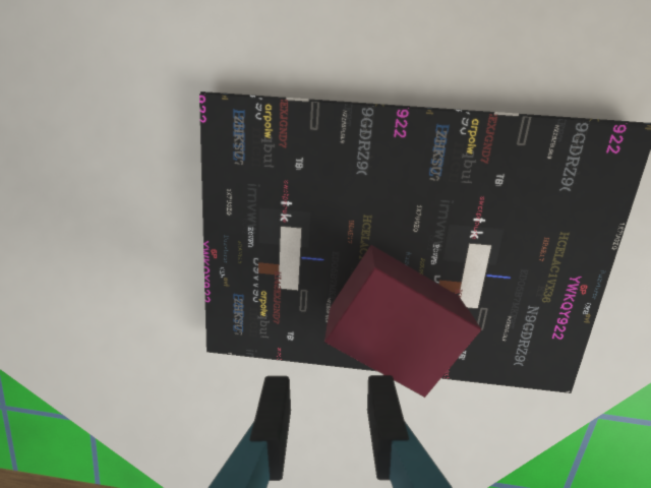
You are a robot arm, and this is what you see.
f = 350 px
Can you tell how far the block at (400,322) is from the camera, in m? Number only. 0.130
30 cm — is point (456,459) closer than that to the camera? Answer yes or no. Yes.
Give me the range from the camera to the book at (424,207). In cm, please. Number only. 14.7
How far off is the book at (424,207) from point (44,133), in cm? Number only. 18.1
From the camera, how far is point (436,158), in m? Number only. 0.141
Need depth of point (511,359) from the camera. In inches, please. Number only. 6.4
